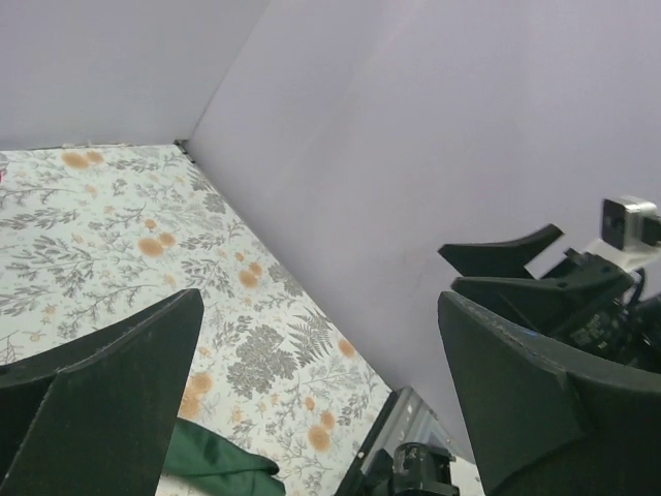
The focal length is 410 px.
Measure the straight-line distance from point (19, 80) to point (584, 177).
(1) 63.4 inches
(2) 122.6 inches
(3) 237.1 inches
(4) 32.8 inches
(4)
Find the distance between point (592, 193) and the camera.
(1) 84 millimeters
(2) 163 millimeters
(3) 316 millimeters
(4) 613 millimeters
(4)
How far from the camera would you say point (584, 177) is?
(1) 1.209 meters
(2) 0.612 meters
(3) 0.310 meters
(2)
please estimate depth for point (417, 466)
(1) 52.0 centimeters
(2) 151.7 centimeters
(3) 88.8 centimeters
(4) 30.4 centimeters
(1)
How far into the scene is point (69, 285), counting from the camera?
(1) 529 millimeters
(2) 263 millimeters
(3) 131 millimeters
(1)
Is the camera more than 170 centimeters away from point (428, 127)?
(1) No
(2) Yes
(1)
